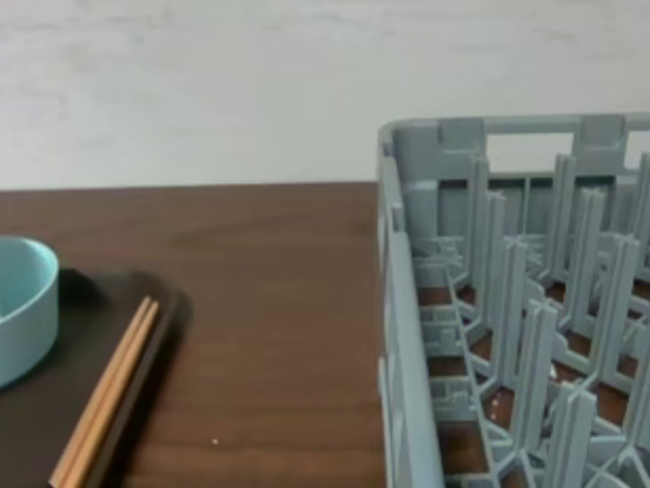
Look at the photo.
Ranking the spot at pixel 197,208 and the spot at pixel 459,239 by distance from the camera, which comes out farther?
the spot at pixel 197,208
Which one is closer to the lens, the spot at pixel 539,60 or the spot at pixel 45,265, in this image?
the spot at pixel 45,265
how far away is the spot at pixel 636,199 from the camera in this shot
approx. 45 centimeters
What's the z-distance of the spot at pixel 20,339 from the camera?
approx. 38 centimeters
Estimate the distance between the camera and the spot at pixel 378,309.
approx. 43 centimeters
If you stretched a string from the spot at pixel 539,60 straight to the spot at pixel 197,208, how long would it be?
approx. 31 centimeters
